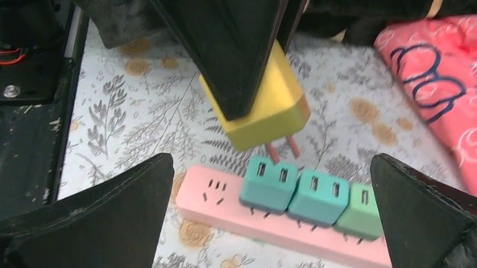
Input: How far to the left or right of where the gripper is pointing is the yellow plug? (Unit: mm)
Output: right: 2 millimetres
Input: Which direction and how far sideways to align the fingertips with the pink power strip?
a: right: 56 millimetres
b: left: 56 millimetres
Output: b
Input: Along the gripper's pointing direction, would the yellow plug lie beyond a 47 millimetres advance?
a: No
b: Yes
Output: a
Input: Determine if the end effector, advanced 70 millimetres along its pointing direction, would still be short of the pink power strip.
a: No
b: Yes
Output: a
